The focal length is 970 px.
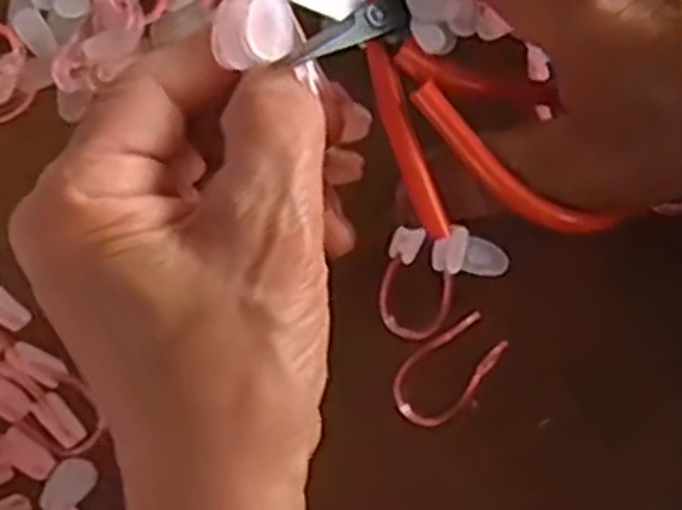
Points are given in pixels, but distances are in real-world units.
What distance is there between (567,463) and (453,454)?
0.111ft

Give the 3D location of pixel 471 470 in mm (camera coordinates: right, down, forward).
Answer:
(38, 63, 283)

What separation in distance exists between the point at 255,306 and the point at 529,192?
7.9cm

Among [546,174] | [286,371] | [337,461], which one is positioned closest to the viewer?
[286,371]

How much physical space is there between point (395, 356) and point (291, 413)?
0.271 feet

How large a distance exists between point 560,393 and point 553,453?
0.69 inches

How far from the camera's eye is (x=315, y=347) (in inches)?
8.59

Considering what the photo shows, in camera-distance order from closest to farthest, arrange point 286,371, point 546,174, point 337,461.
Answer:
1. point 286,371
2. point 546,174
3. point 337,461

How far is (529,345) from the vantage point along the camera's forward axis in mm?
285

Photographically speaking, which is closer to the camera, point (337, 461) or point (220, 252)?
point (220, 252)

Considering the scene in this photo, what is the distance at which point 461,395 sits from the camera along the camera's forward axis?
0.286 m

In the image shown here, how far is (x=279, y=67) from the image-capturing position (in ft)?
0.741

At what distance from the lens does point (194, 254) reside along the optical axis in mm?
210

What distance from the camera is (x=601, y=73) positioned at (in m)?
0.224

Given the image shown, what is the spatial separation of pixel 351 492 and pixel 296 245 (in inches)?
3.90

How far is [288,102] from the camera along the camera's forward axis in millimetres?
222

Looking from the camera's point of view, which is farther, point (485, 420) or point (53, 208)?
point (485, 420)

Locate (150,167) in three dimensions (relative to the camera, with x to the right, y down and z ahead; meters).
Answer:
(-0.043, -0.020, 0.225)

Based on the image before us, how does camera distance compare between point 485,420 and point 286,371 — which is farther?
point 485,420

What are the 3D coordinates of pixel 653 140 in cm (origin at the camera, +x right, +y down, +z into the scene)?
(7.5, -2.8, 22.9)

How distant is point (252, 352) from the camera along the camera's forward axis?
206 millimetres

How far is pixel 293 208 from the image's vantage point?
213mm

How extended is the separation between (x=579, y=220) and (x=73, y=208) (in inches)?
4.78
